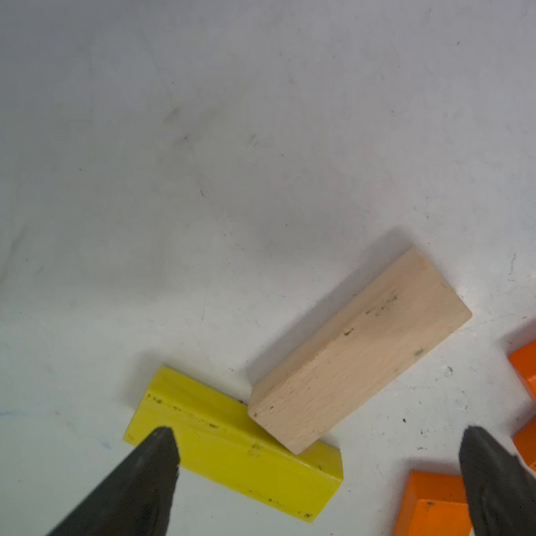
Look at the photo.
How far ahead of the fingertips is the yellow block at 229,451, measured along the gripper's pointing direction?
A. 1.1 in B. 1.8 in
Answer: A
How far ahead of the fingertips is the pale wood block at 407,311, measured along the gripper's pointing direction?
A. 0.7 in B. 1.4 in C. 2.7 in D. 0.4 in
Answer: B
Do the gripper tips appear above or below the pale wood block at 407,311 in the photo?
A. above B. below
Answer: B
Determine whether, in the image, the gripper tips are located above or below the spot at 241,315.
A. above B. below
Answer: B
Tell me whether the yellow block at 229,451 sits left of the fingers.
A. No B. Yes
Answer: B
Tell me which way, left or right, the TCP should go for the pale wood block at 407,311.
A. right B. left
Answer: A
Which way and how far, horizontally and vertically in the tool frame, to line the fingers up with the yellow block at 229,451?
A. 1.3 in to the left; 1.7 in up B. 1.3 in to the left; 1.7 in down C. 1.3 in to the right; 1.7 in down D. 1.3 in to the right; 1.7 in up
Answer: B
